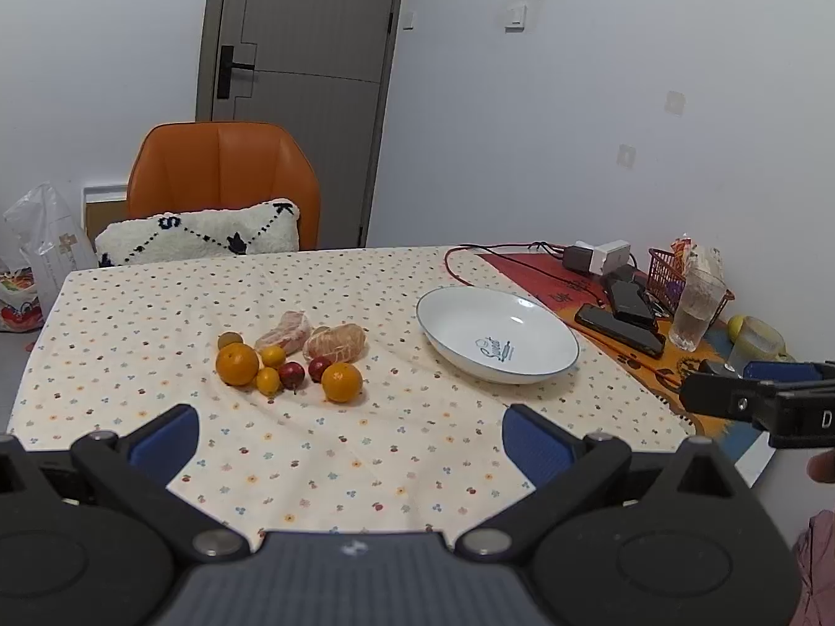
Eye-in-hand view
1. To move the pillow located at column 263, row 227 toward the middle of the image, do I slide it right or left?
Right
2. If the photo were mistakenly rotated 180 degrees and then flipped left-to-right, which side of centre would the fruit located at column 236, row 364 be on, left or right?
Left
